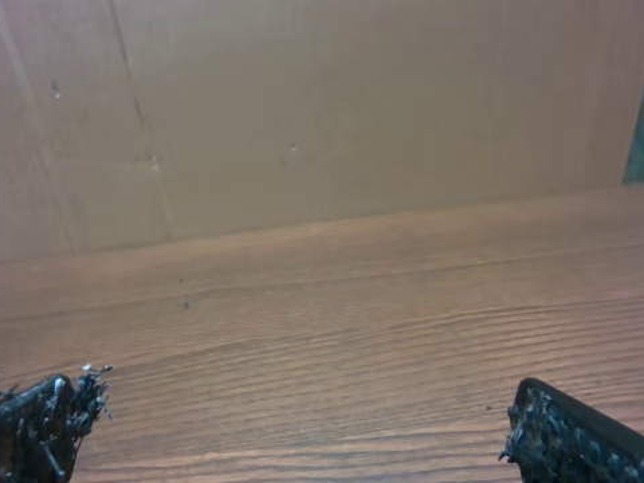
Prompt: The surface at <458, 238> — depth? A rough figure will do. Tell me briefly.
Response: Roughly 0.55 meters from the viewpoint.

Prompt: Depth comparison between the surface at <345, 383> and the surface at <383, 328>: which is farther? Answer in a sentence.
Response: The surface at <383, 328> is further.

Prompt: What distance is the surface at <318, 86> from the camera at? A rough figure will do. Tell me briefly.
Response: Around 0.56 meters.

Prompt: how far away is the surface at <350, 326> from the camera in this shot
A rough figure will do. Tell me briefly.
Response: 0.41 meters.

